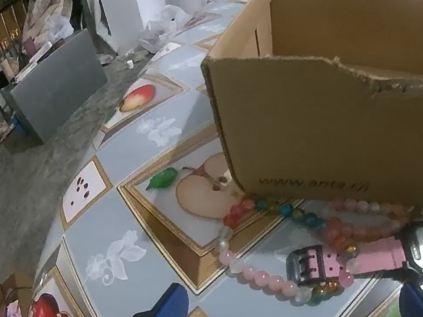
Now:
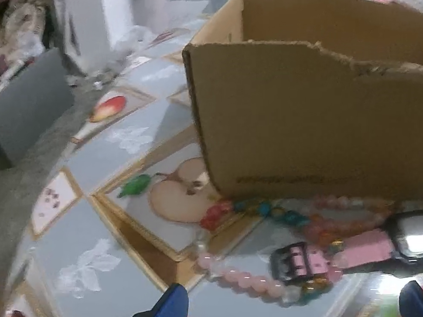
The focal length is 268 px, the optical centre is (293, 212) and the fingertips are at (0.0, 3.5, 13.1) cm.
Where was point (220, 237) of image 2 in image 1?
[241, 235]
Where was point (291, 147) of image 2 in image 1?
[311, 155]
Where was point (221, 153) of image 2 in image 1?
[242, 159]
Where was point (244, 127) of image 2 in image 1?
[265, 135]
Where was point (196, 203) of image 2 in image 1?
[220, 200]
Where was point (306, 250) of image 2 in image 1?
[321, 253]
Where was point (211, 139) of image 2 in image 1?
[233, 146]
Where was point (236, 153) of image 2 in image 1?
[258, 158]
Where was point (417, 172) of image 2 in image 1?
out of view
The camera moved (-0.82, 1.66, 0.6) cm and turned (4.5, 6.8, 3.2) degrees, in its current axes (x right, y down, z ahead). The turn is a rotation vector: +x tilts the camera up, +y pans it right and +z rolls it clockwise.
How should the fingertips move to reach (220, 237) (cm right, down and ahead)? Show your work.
Match in image 1: (241, 235)
Lens distortion: small
Corrected for the turn = (241, 235) rotated by (-4.5, -6.8, -3.2) degrees = (208, 261)
Parallax in y = 261 - 237 = 24 px
Pixels from centre = 261 - 212 = 49 px
Depth = (focal length * move down - pixels from centre * move ahead) / parallax = (268 * 1.66 - 49 * 0.6) / 24 = (444.88 - 29.4) / 24 = 415.48 / 24 = 17.3 cm
Right of the camera: about -4.9 cm
Down from the camera: about 1.7 cm
From the fingertips = (right, down, depth) - fingertips = (-4.9, 1.7, 17.3) - (0.0, 3.5, 13.1) = (-4.9, -1.8, 4.2) cm
Between the fingers? no
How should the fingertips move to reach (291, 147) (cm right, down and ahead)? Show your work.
Match in image 1: (311, 155)
Lens distortion: small
Corrected for the turn = (311, 155) rotated by (-4.5, -6.8, -3.2) degrees = (277, 177)
Parallax in y = 177 - 147 = 30 px
Pixels from centre = 177 - 212 = -35 px
Depth = (focal length * move down - pixels from centre * move ahead) / parallax = (268 * 1.66 - (-35) * 0.6) / 30 = (444.88 - (-21)) / 30 = 465.88 / 30 = 15.5 cm
Right of the camera = (x - centre x) * depth / focal length = (291 - 293) * 15.5 / 268 = -0.1 cm
Down from the camera = (y - centre y) * depth / focal length = (147 - 212) * 15.5 / 268 = -3.8 cm
From the fingertips = (right, down, depth) - fingertips = (-0.1, -3.8, 15.5) - (0.0, 3.5, 13.1) = (-0.1, -7.3, 2.4) cm
Between the fingers? no
